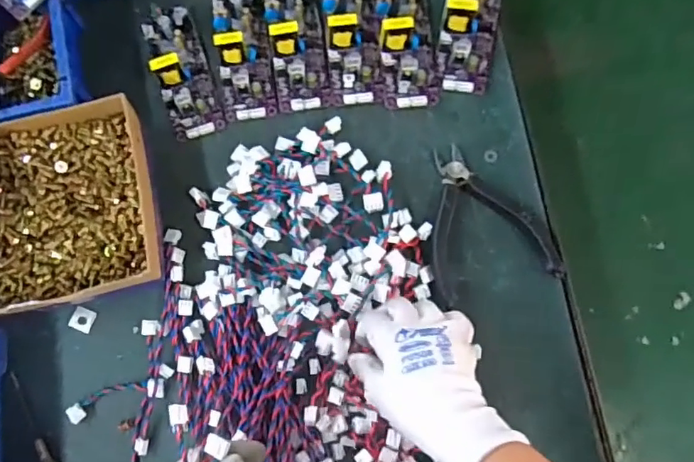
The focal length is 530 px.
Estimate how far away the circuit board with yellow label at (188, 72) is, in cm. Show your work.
Edge pixels: (154, 6), (202, 136)
Physical size parallel to the image plane ~ 13.9 cm
Size in pixels = sqrt((202 - 154)**2 + (136 - 6)**2) = 139 px
Depth = focal length * physical size / size in pixels = 530 * 13.9 / 139 = 53.0 cm
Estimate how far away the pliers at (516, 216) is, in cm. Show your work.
Edge pixels: (453, 145), (452, 306)
Physical size parallel to the image plane ~ 15.3 cm
Size in pixels = sqrt((453 - 452)**2 + (306 - 145)**2) = 161 px
Depth = focal length * physical size / size in pixels = 530 * 15.3 / 161 = 50.4 cm
